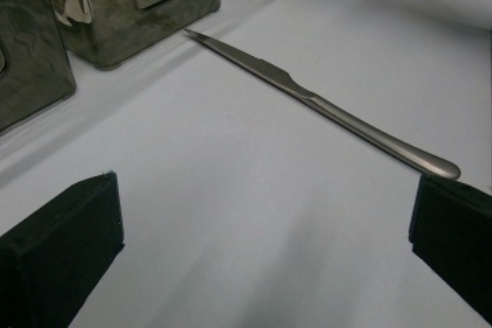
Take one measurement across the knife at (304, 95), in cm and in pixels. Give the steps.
True size ≈ 23.3 cm
Edges: (186, 30), (457, 179)
Size in the image = √((457 − 186)² + (179 − 30)²) = 309 px
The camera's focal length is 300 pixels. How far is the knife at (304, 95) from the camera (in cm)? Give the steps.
Depth = focal length × true size / size in the image = 300 × 23.3 / 309 = 22.6 cm
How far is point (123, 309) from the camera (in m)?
0.120
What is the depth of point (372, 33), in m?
0.314
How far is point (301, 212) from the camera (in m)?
0.161
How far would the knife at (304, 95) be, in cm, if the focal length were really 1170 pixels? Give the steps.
Depth = focal length × true size / size in the image = 1170 × 23.3 / 309 = 88.2 cm
